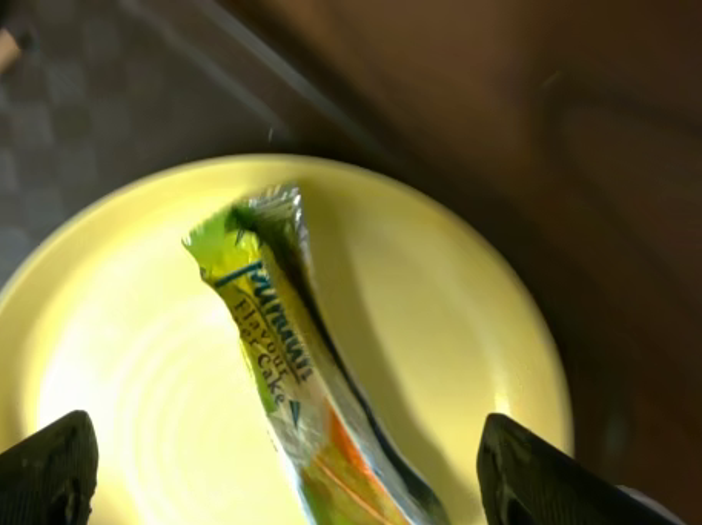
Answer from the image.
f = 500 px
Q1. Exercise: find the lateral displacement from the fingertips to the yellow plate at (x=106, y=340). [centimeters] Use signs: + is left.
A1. 5.7

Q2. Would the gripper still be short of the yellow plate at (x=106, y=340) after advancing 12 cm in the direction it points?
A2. no

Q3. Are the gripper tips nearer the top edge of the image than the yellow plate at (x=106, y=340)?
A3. no

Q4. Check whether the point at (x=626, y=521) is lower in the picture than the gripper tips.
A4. yes

